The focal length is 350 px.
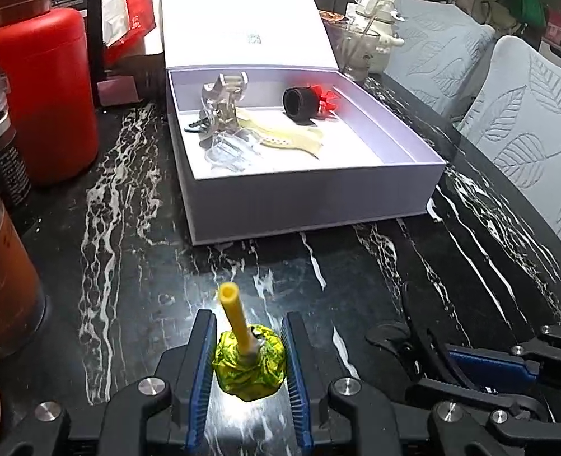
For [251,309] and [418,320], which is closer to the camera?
[418,320]

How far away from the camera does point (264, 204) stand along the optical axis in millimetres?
240

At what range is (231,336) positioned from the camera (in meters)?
0.108

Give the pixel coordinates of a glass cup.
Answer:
[353,48]

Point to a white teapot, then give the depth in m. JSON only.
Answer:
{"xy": [381, 15], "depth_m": 0.550}

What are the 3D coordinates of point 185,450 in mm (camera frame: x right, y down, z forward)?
(-20, 50, 63)

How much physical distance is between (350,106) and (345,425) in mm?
397

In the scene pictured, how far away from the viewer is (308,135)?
1.189ft

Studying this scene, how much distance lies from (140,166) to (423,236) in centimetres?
27.1

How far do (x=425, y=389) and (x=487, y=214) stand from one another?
0.283m

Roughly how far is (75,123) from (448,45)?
0.857 m

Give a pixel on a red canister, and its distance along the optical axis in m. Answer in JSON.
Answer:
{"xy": [45, 98], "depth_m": 0.212}

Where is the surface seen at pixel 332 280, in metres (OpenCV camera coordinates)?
(0.037, 0.037, 0.241)

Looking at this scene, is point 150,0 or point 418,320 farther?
point 150,0

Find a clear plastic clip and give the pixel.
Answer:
(224, 104)

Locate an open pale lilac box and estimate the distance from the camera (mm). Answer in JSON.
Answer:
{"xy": [303, 210], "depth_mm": 257}

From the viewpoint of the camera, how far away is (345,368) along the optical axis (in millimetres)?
193

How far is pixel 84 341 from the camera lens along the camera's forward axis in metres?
0.174

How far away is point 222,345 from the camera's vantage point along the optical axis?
0.106 meters

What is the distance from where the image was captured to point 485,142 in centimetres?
54.0

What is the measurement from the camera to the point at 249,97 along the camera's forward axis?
0.404 m

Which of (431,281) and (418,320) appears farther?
(431,281)

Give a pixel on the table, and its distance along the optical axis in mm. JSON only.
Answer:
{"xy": [134, 187], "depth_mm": 280}
